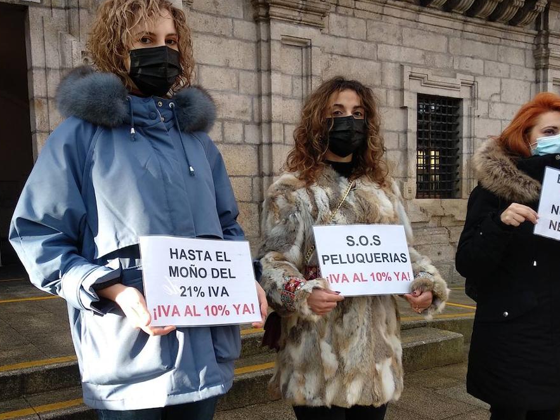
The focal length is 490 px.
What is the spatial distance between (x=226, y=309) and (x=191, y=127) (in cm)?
59

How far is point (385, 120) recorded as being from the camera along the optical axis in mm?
7779

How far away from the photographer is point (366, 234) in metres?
1.98

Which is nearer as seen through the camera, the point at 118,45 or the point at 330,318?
the point at 118,45

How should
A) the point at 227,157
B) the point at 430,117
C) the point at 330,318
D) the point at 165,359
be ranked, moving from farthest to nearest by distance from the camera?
the point at 430,117 → the point at 227,157 → the point at 330,318 → the point at 165,359

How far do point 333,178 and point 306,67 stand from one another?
5168 mm

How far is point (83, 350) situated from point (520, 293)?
1.75 meters

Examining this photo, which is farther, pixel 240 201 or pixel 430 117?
pixel 430 117

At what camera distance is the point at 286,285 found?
5.85 ft

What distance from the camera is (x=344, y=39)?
7.35 metres

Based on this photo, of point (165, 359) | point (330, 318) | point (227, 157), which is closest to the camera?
point (165, 359)

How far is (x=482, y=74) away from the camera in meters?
8.84

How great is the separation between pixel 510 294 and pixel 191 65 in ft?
5.33

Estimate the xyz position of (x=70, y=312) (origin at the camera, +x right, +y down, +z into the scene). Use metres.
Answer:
(-0.62, 0.30, 1.45)

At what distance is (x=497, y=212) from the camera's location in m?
2.14

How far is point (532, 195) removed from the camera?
2.11 m

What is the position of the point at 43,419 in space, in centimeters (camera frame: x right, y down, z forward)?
(-139, 123, 287)

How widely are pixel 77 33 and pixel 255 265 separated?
467 cm

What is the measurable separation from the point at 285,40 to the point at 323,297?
557 cm

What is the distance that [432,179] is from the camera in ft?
28.3

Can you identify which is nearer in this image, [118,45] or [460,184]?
[118,45]

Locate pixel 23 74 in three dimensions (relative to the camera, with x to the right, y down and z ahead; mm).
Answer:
(-5338, -2820, 10139)

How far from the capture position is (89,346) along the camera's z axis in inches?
54.3
